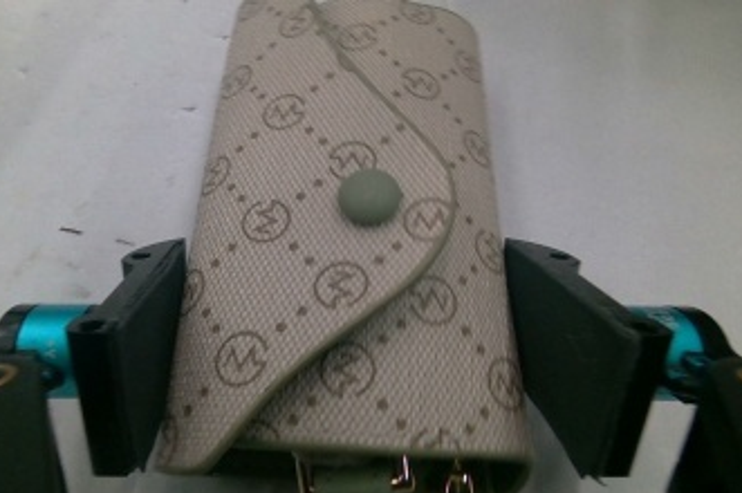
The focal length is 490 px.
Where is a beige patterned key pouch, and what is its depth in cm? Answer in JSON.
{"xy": [344, 355], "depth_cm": 7.6}
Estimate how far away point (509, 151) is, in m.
0.13
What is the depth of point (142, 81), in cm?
13.6
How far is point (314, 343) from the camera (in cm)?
7.2
